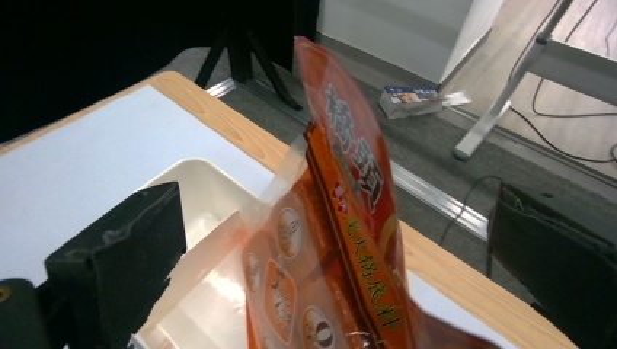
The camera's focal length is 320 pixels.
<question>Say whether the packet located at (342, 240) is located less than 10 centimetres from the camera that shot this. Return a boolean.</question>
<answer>False</answer>
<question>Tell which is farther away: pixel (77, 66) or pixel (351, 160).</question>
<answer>Pixel (77, 66)</answer>
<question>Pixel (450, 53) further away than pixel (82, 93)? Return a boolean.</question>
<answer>True</answer>
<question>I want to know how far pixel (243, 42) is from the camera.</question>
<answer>About 144.4 centimetres</answer>
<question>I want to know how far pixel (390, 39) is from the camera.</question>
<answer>About 156.0 centimetres</answer>
